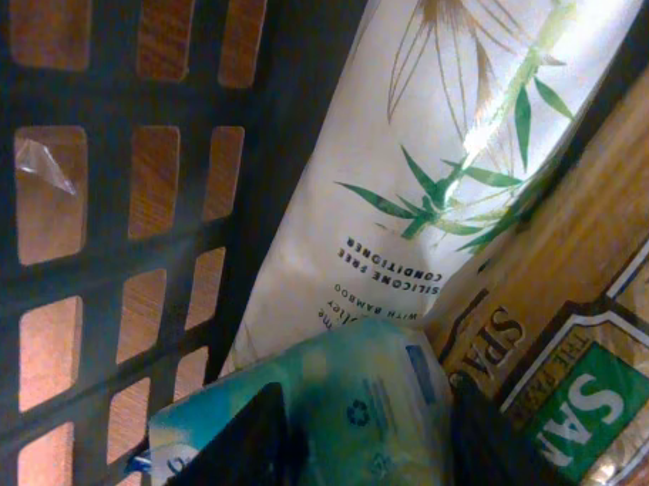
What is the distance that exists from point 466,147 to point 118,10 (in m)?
0.066

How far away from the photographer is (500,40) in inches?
2.87

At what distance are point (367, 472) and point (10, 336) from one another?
7.2cm

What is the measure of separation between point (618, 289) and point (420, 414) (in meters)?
0.041

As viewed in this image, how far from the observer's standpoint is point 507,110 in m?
0.077

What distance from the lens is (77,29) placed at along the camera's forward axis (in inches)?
3.19

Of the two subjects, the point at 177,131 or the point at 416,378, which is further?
the point at 177,131

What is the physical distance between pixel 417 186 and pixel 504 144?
1.7cm

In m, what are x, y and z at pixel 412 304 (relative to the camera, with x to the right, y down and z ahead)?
(0.019, 0.013, 0.098)

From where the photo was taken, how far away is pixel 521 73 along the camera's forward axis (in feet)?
0.244

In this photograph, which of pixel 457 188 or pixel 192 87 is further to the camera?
pixel 192 87

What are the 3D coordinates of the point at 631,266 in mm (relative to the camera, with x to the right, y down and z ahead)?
(53, 4, 75)

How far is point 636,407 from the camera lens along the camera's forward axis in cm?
7.5

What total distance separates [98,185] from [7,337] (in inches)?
1.32

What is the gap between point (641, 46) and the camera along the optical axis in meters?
0.075

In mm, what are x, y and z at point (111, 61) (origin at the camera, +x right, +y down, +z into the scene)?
(-39, -33, 88)

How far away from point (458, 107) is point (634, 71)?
0.033 m

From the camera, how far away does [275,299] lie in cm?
11.4

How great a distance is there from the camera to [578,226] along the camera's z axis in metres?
0.081

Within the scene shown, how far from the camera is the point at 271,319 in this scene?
116 mm

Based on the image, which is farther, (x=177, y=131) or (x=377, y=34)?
(x=177, y=131)
